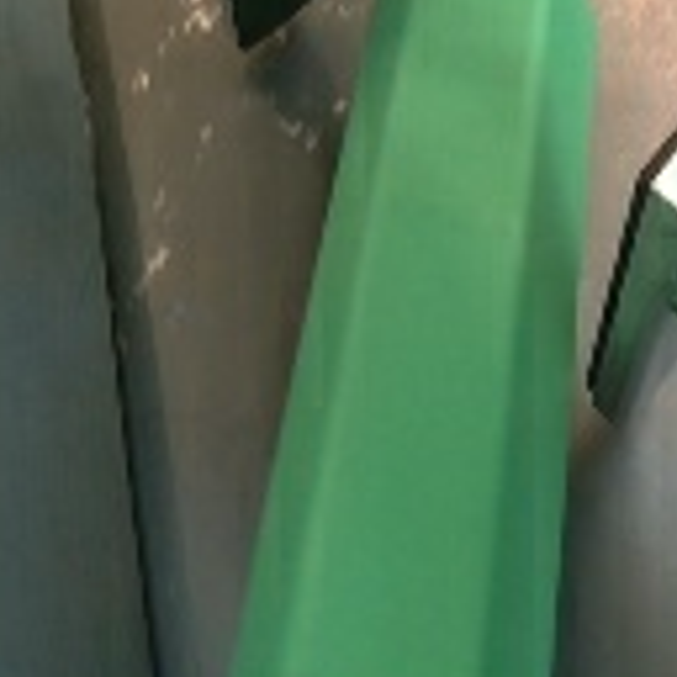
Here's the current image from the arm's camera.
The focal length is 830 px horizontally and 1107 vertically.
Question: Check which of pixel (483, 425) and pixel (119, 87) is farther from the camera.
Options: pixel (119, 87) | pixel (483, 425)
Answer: pixel (119, 87)

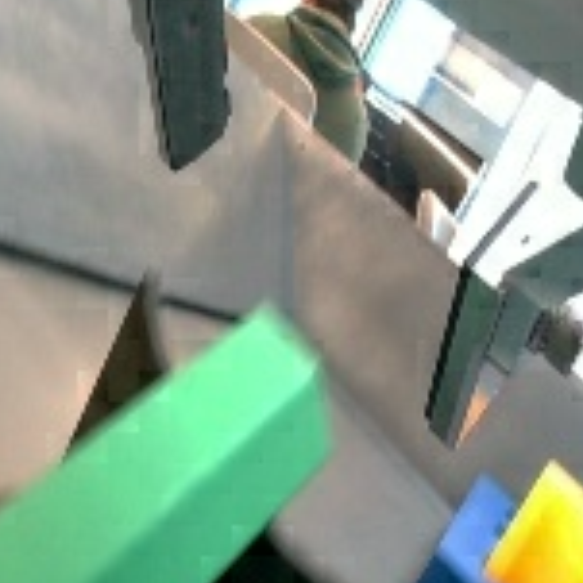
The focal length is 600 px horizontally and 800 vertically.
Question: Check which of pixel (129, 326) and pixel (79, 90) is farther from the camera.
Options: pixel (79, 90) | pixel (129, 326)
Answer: pixel (79, 90)

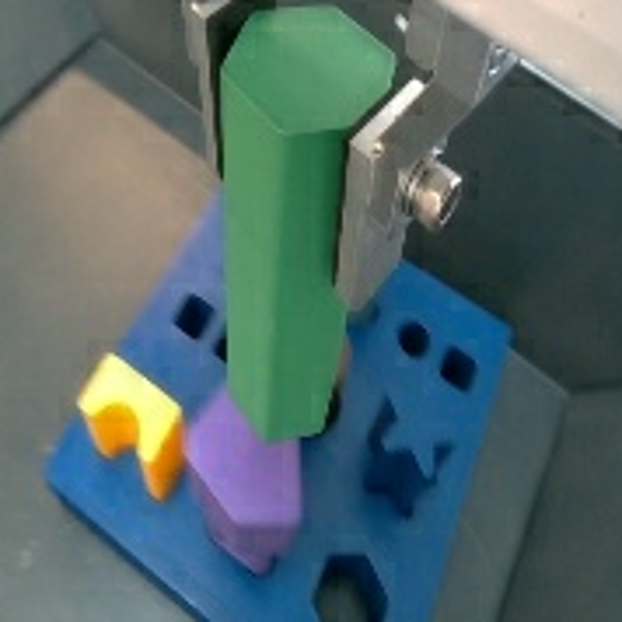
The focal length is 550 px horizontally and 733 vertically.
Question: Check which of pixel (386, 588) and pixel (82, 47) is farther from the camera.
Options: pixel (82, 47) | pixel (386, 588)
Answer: pixel (82, 47)

